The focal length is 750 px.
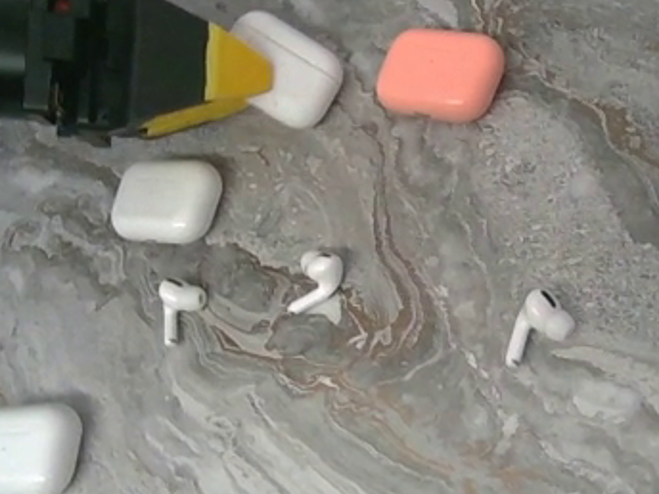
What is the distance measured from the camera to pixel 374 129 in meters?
0.372

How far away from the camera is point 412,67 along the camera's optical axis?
13.80 inches

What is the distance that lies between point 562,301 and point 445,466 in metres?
0.080

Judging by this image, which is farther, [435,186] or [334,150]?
[334,150]

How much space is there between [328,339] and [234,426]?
2.25 inches

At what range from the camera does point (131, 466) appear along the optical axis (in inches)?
14.25

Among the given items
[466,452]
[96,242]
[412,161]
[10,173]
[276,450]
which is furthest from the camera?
[10,173]

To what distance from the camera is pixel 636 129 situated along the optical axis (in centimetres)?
30.6

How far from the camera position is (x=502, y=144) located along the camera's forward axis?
33.4 cm

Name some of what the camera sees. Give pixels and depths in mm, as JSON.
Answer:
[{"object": "coral case", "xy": [439, 75], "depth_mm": 341}, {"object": "white case", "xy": [288, 69], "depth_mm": 379}]

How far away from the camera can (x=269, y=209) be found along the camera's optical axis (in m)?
0.383

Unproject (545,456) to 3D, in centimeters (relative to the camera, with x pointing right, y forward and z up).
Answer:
(8.1, 27.4, -7.9)

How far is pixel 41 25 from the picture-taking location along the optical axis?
30.2cm

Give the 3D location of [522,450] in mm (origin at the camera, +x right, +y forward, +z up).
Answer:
(74, 279, -78)

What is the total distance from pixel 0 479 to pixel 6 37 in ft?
0.660

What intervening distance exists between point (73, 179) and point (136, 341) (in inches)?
4.91

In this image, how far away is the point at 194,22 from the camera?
1.092ft

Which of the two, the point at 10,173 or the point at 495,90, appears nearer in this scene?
the point at 495,90
